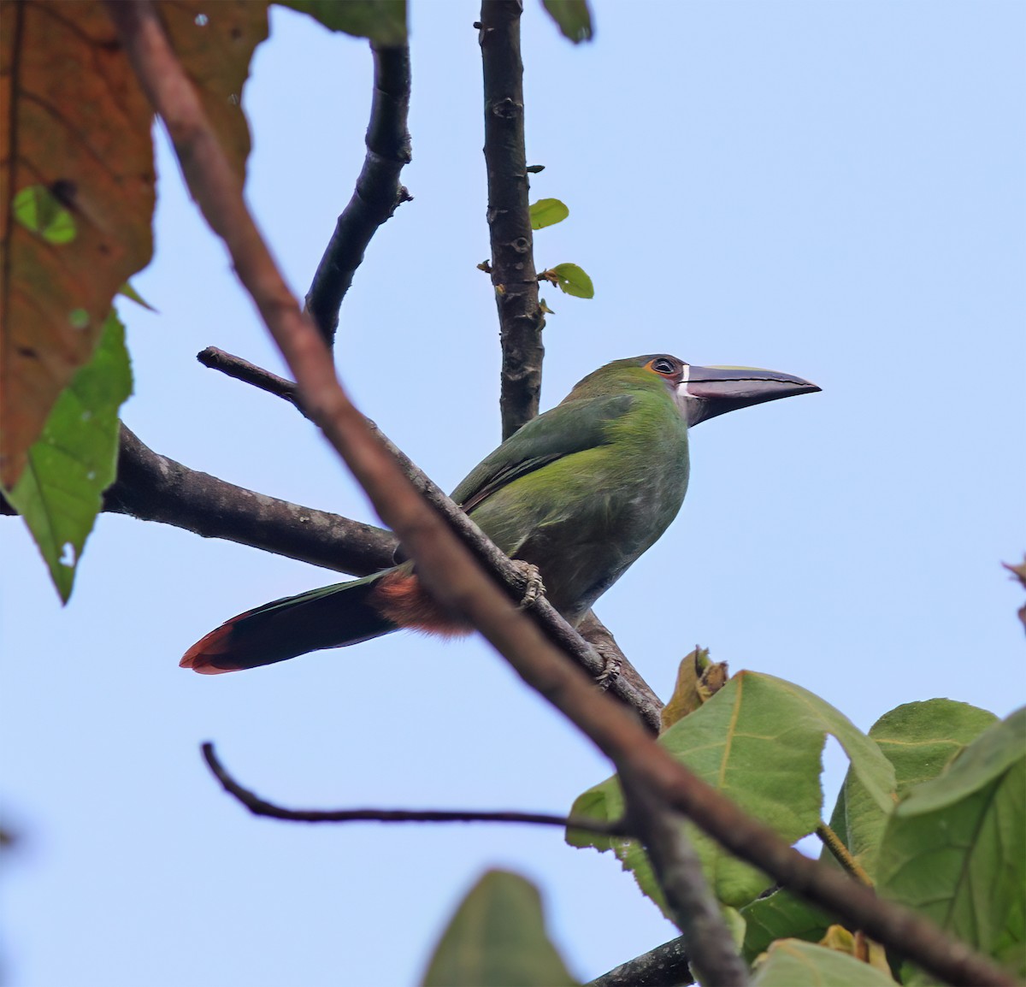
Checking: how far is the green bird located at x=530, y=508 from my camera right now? 90.5 centimetres, roughly.
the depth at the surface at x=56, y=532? I'd say 35.8 centimetres.
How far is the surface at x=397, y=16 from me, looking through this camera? Estimated at 34.6 centimetres.
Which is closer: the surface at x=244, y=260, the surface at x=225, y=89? Closer: the surface at x=244, y=260
